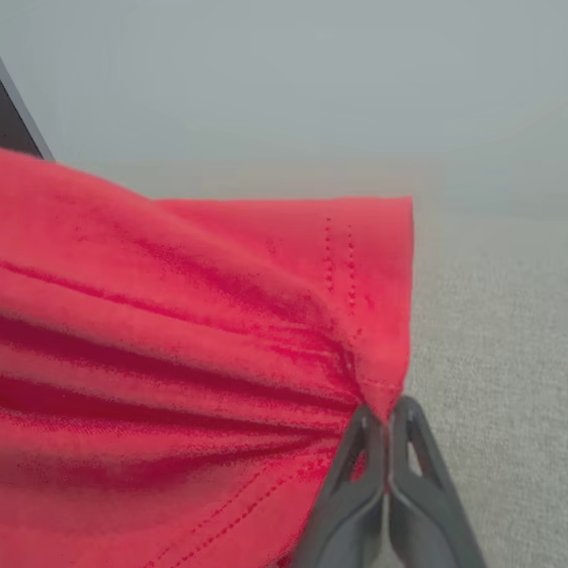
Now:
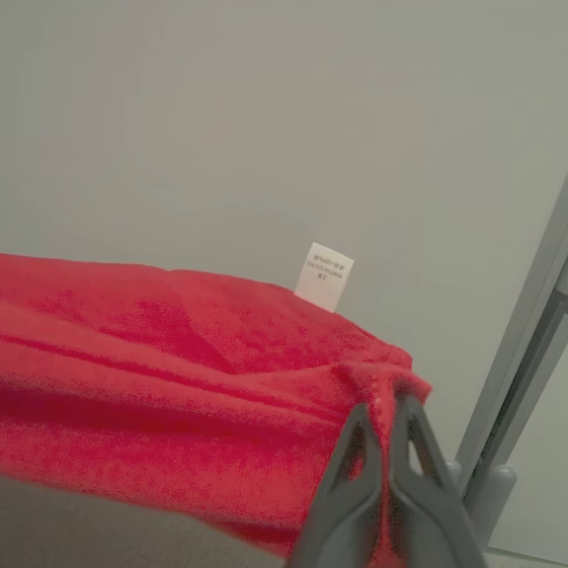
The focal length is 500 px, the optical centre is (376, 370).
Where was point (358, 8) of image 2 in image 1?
out of view
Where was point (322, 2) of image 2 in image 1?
out of view
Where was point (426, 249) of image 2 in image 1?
out of view
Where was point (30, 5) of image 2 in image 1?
out of view
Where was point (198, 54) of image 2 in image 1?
out of view
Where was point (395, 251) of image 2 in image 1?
out of view
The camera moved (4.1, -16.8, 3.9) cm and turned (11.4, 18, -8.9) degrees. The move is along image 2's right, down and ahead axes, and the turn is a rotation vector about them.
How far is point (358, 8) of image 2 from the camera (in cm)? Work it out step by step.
Same point in image 1: out of view, so can't triangulate
Estimated depth ≈ 39.6 cm
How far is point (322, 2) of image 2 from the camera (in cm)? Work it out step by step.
Same point in image 1: out of view, so can't triangulate
Estimated depth ≈ 39.7 cm
